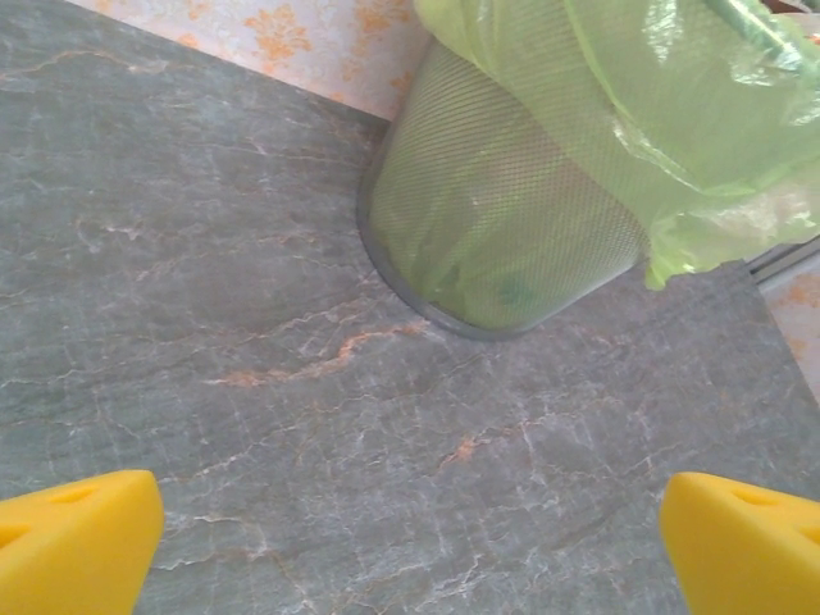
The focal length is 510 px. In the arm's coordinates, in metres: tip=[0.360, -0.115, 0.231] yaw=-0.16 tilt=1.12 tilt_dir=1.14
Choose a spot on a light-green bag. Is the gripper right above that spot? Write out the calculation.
Light-green bag: pixel (602, 115)
Going straight down, the gripper lands at: (206, 593)
Offset right in the image ≈ 0.106 m
Offset up in the image ≈ 0.188 m
Image right, in the arm's axes = (cos(yaw), sin(yaw)) = (cos(-0.16), sin(-0.16)) = (0.987, -0.159)
Image up, in the arm's axes = (-sin(yaw), cos(yaw)) = (0.159, 0.987)
Move = offset right · image right + offset up · image up = 0.106 · (0.987, -0.159) + 0.188 · (0.159, 0.987) = (0.135, 0.169) m
Goal = tip + move = (0.360, -0.115) + (0.135, 0.169) = (0.495, 0.054) m
Distance to move = √(0.135² + 0.169²) = 0.216 m
Lined up (within 0.02 m)? 0.216 ≥ 0.02, so no
